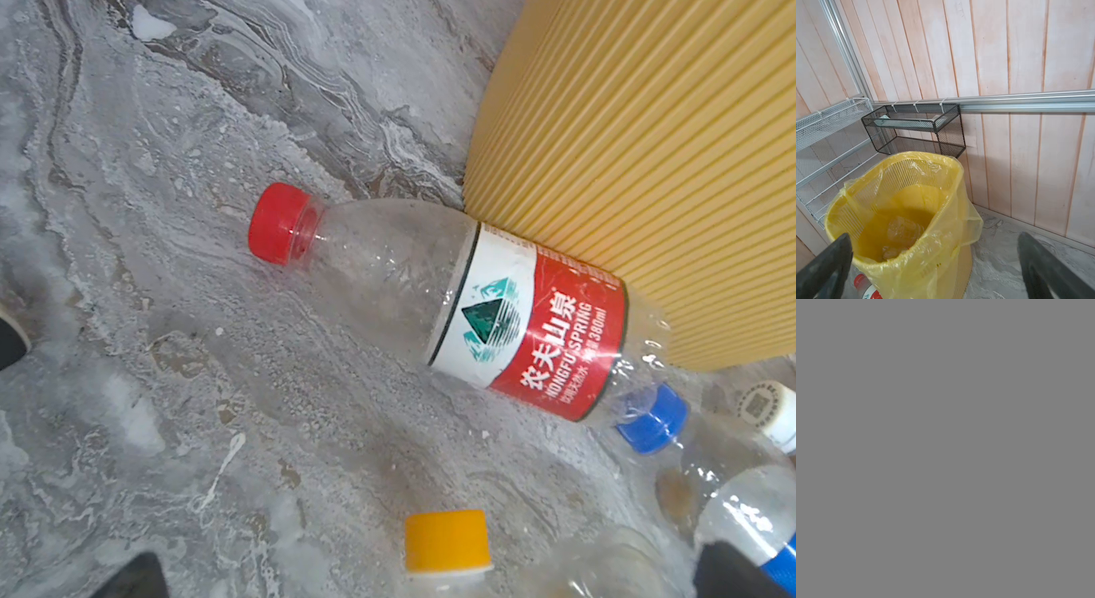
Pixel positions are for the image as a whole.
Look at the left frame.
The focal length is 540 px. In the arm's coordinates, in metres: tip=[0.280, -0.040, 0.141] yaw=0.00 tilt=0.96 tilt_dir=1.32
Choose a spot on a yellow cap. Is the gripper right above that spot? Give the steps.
Yellow cap: at (448, 540)
Where the gripper would land: (311, 566)
Offset right in the picture ~ 0.038 m
Offset up in the picture ~ 0.008 m
Picture right, in the arm's axes = (cos(yaw), sin(yaw)) = (cos(0.00), sin(0.00)) = (1.000, 0.000)
Picture up, in the arm's axes = (-sin(yaw), cos(yaw)) = (0.000, 1.000)
Move = offset right * picture right + offset up * picture up = 0.038 * (1.000, 0.000) + 0.008 * (0.000, 1.000) = (0.038, 0.008) m
New position = tip + move = (0.280, -0.040) + (0.038, 0.008) = (0.318, -0.032) m
Distance to move = sqrt(0.038**2 + 0.008**2) = 0.039 m
Lined up (within 0.02 m)? 0.039 >= 0.02, so no
